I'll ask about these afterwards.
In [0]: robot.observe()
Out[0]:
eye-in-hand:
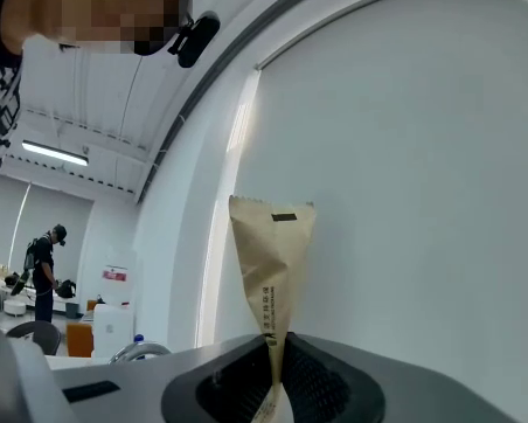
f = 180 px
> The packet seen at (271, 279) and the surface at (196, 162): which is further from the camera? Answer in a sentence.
Comparing the packet seen at (271, 279) with the surface at (196, 162), the object at greater depth is the surface at (196, 162).
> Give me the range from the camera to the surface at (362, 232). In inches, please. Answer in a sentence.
The range from the camera to the surface at (362, 232) is 11.5 in.
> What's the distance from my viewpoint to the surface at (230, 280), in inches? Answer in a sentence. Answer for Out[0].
As far as I can tell, the surface at (230, 280) is 20.9 in from the camera.
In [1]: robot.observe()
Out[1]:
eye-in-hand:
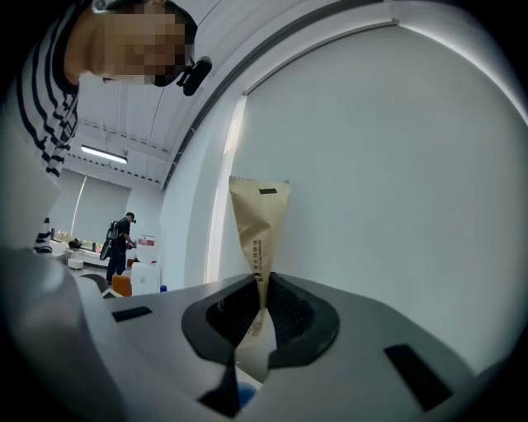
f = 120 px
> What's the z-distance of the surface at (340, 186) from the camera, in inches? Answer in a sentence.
The surface at (340, 186) has a depth from the camera of 11.3 in.
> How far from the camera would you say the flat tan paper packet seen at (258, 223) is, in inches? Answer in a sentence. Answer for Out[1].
The z-distance from the camera to the flat tan paper packet seen at (258, 223) is 3.6 in.
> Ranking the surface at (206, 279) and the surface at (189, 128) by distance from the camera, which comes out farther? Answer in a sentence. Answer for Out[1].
Ranking the surface at (206, 279) and the surface at (189, 128) by depth, the farther comes out as the surface at (189, 128).
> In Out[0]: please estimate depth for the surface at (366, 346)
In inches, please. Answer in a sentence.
The surface at (366, 346) lies at roughly 8.1 in from the camera.
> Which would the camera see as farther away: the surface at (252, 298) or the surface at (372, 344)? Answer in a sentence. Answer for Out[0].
Given the surface at (252, 298) and the surface at (372, 344), the farther one from the lens is the surface at (372, 344).
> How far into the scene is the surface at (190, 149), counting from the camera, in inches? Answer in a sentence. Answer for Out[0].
The surface at (190, 149) lies at roughly 34.9 in from the camera.
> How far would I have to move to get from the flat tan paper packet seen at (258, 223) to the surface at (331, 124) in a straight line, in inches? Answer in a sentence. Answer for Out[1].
In the real scene, the flat tan paper packet seen at (258, 223) and the surface at (331, 124) are separated by 17.4 in, point to point.
